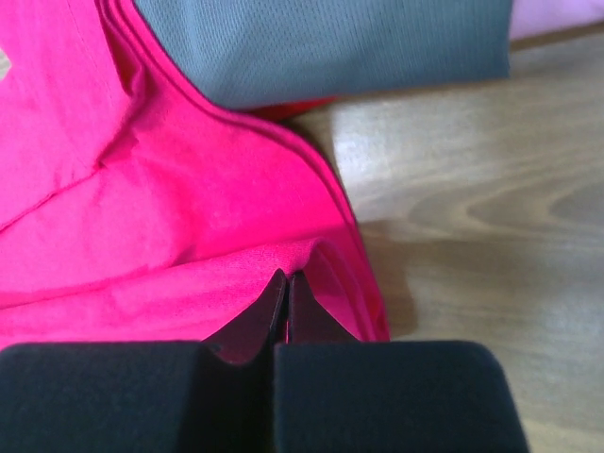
depth of the point at column 48, row 335
Reply in plain English.
Answer:
336 millimetres or so.
From where the camera stands, is the point at column 101, row 239 or the point at column 521, row 72 closer? Reply in plain English.
Answer:
The point at column 521, row 72 is in front.
What's the distance from my viewpoint to the point at column 107, row 422? Reply in plain English.
Answer:
29 millimetres.
Given the point at column 396, row 51 and the point at column 215, row 159, return the one closer to the camera. Reply in plain English.
Answer:
The point at column 396, row 51 sits closer.
